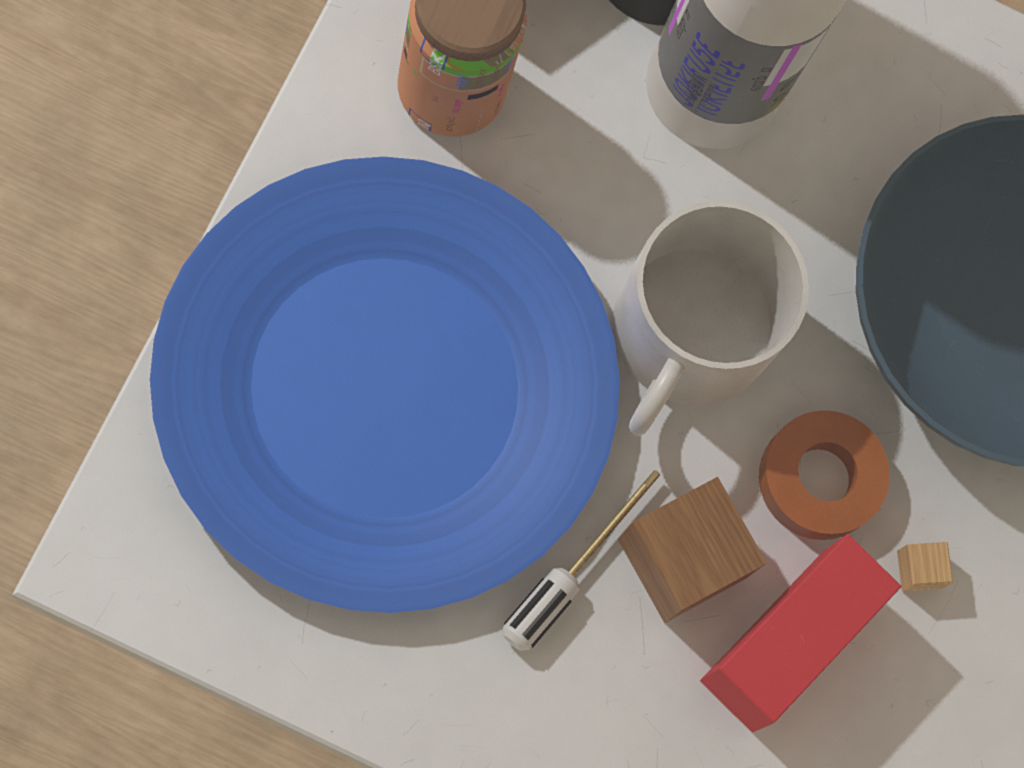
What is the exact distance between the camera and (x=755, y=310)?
4.071 ft

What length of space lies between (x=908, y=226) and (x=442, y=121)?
0.261 meters

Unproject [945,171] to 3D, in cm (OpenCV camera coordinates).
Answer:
(23.7, -11.6, 124.9)

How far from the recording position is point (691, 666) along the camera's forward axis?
119.5cm

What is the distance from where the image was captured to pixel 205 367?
1.192 meters

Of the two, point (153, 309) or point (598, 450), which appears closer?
point (598, 450)

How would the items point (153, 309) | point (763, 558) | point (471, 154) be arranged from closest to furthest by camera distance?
point (763, 558)
point (471, 154)
point (153, 309)

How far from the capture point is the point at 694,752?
118.4 centimetres

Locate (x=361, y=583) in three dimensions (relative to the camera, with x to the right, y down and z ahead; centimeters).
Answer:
(-7.7, 10.2, 116.9)

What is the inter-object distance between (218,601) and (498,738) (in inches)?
6.31

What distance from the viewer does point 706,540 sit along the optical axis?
3.804ft

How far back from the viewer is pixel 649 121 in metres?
1.265

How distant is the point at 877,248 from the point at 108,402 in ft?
3.392

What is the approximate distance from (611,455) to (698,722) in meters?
0.148

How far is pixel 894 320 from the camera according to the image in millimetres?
1239

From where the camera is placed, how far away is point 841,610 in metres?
1.155

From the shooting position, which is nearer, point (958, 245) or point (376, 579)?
point (376, 579)
